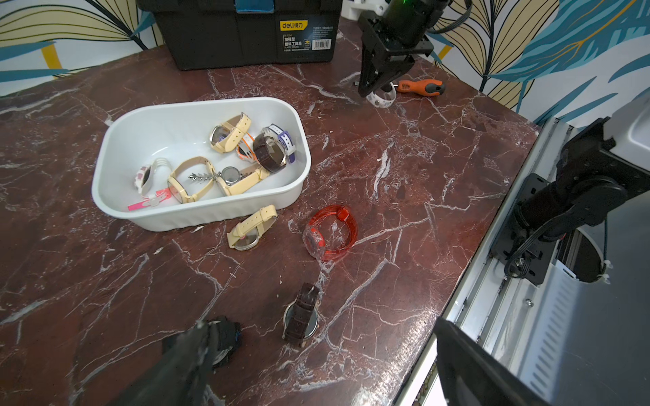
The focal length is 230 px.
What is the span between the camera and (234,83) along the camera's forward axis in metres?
0.46

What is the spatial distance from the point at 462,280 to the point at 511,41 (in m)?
0.52

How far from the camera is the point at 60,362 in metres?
0.23

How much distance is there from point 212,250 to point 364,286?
7.94 inches

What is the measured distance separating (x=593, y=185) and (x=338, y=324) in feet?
1.06

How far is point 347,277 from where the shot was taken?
29.7 centimetres

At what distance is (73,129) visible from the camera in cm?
36.1

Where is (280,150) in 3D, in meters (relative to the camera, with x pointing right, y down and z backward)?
(-0.066, -0.074, -0.343)

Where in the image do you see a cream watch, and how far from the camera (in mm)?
[251,229], 278 mm

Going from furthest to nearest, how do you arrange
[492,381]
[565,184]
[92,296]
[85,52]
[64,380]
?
1. [85,52]
2. [565,184]
3. [92,296]
4. [64,380]
5. [492,381]

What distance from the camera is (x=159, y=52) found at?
0.48 m

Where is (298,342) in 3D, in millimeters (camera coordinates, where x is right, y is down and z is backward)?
(-27, 137, -235)

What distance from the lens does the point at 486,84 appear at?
0.57 metres

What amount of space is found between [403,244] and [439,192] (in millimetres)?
120

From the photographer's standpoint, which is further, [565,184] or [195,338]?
[565,184]

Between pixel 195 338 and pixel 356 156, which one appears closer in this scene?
pixel 195 338

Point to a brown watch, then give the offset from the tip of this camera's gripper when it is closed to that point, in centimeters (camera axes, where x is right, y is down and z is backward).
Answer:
(302, 313), offset (-2.1, 4.8, -11.8)

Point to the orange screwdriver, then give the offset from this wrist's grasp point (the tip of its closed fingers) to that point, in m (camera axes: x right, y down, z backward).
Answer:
[422, 87], offset (0.210, -0.281, -0.391)

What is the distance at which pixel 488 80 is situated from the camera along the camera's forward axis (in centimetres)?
56.3

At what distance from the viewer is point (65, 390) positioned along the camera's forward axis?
0.21m

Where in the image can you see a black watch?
(225, 337)

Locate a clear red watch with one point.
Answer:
(330,232)

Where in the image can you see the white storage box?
(197, 215)
